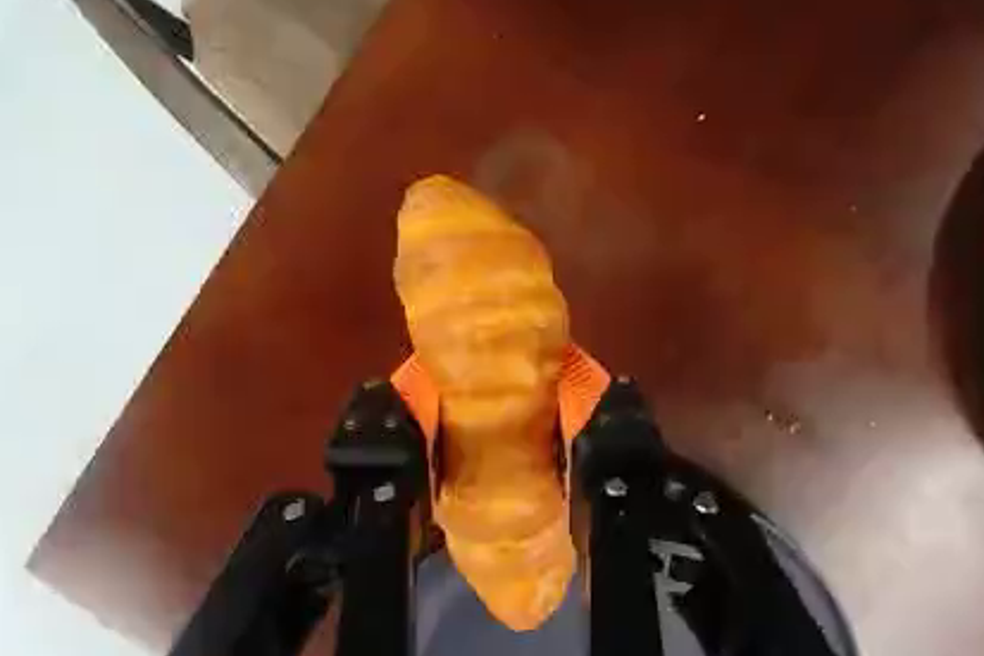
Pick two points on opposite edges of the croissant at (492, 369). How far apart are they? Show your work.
Actual size ≈ 13.1 cm
Opposite edges: (461, 184), (536, 624)
Size in the image = √((536 - 461)² + (624 - 184)²) = 446 px
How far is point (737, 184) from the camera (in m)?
0.286
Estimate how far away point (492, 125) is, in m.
0.283
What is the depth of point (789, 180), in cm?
28.6
